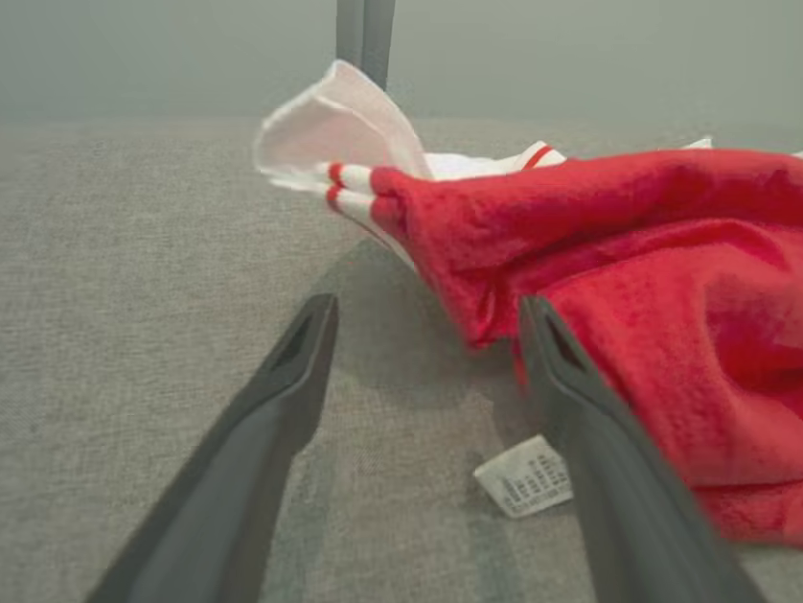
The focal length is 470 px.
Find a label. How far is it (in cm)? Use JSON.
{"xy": [522, 475], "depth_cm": 13.3}
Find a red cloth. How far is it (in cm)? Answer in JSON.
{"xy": [786, 293], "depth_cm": 13.0}
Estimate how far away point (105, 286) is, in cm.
17.5
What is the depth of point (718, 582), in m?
0.052
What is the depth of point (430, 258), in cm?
12.5
